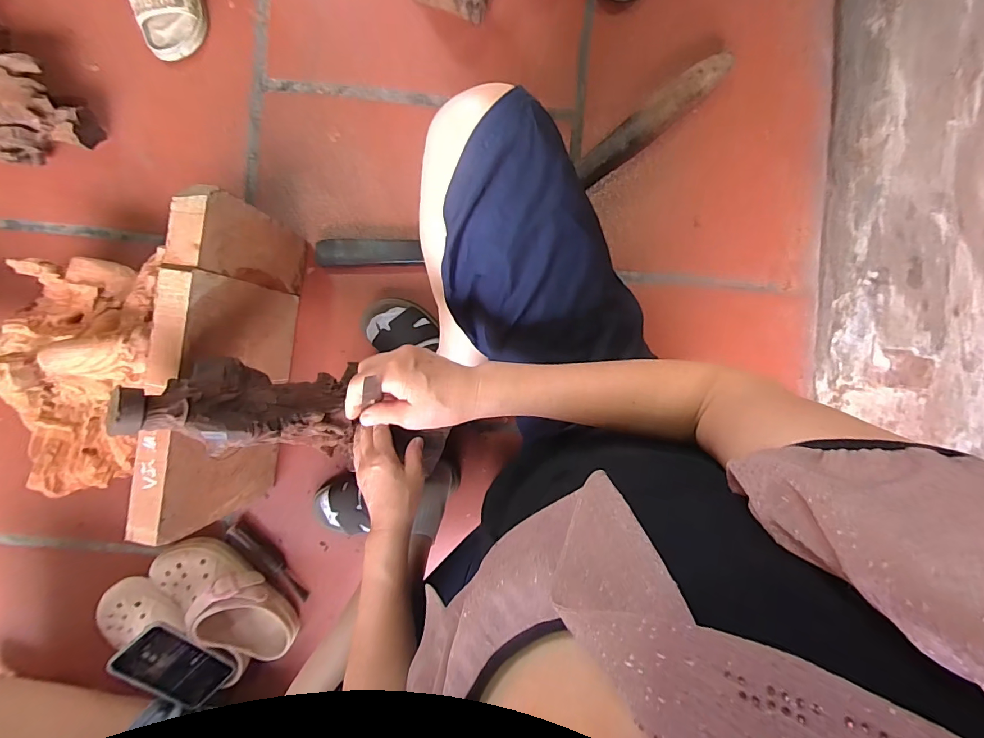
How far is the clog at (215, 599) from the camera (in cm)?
67.5
